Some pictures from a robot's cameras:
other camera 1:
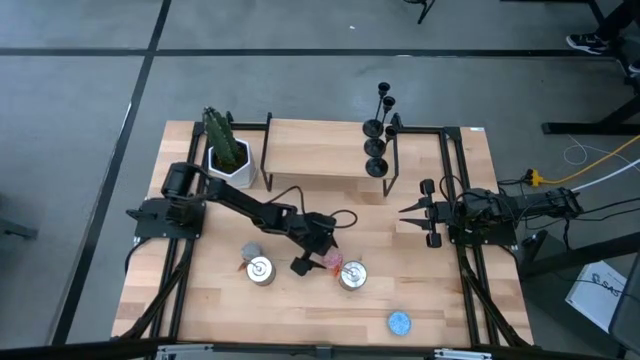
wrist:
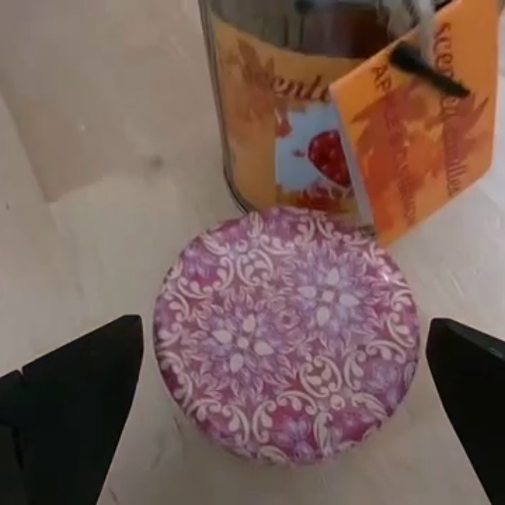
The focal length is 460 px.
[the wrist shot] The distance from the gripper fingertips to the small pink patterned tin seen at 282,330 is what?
0.003 m
